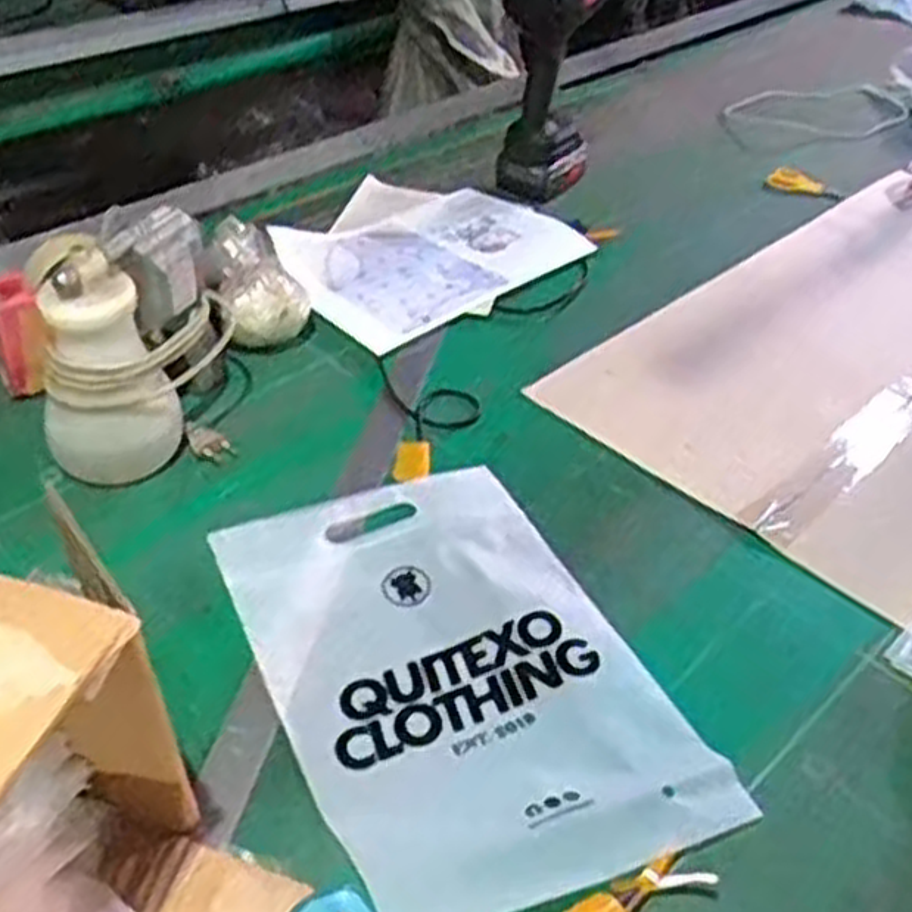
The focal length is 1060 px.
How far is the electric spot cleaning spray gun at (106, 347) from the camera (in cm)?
87.8
